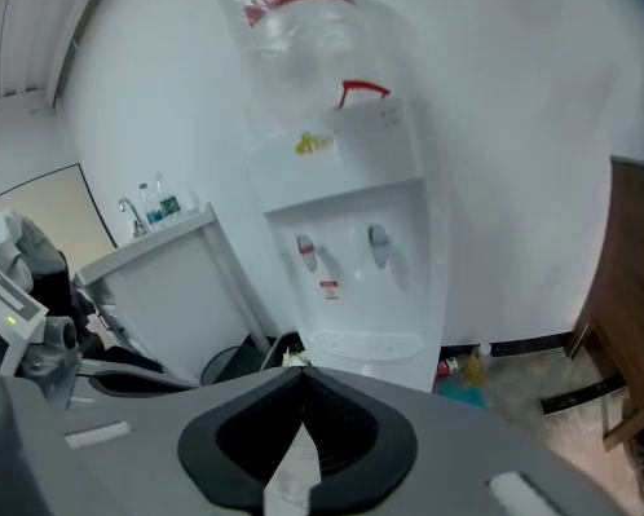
### From this vantage point, how far off is the dispenser at (361,256)? [cm] Return JSON.
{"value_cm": 32}

### Looking at this photo, what's the depth of the surface at (384,305)? [cm] Return JSON.
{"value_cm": 34}

### Depth estimate for the surface at (405,241), please. [cm] Return JSON.
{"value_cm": 27}

### Find the real distance, not the image one, between the surface at (314,176) and the dispenser at (361,256). [cm] Return JSON.
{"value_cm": 14}

### Checking: how far is the surface at (435,370) from my camera right now? [cm] Return JSON.
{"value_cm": 34}

### From where the camera stands, is the surface at (329,281) or the surface at (314,176) closer? Return JSON.
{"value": "surface at (314,176)"}

### What's the range from the camera to the surface at (150,198)? [cm] Return JSON.
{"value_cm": 55}

### If I'm looking through this camera, how far away is the surface at (171,210)? [cm] Return JSON.
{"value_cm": 57}

